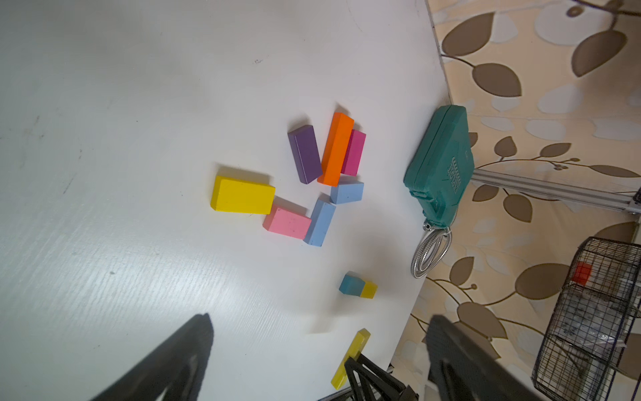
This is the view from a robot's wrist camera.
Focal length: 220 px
- the small yellow block @ (239, 196)_width: 0.03 m
- longest side of the small yellow block @ (239, 196): 0.06 m
- the pink block @ (357, 139) vs the teal block @ (352, 286) nearer camera: the pink block
